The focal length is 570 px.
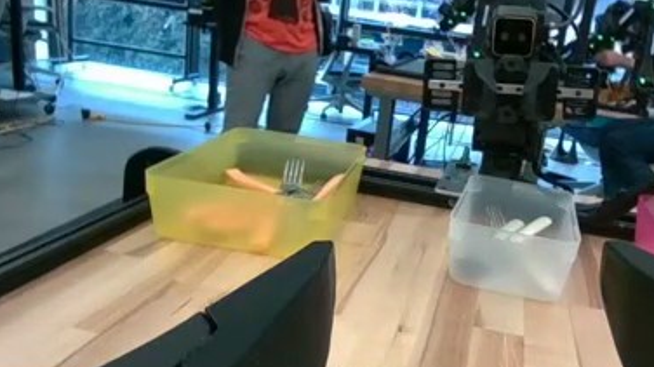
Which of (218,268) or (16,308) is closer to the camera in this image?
(16,308)

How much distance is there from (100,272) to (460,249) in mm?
324

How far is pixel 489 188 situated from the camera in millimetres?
685

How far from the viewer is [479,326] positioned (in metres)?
0.48

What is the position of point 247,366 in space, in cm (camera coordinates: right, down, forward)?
(-0.9, 2.1, 6.8)

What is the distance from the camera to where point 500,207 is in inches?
26.92

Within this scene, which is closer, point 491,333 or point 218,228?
point 491,333

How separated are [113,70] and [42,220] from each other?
2762mm

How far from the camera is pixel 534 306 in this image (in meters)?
0.51

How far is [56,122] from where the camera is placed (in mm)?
4164

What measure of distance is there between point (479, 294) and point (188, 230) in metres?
0.29

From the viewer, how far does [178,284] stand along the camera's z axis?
51.4cm

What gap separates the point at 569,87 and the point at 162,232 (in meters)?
0.44

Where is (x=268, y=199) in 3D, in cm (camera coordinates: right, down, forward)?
(-5.3, 1.5, 56.0)

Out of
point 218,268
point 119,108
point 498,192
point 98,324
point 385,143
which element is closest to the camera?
point 98,324

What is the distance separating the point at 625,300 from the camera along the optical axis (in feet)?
0.29

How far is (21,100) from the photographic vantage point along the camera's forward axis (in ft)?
13.01

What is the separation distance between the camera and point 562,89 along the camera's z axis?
0.56m

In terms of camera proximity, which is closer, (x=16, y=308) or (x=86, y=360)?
(x=86, y=360)

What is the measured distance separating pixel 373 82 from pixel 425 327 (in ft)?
5.57

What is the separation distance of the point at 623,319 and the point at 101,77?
5.52 metres

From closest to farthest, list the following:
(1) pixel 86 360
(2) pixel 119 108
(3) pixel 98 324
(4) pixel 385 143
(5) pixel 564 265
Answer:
(1) pixel 86 360 < (3) pixel 98 324 < (5) pixel 564 265 < (4) pixel 385 143 < (2) pixel 119 108

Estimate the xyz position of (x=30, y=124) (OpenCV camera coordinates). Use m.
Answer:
(-1.888, -0.386, 3.966)
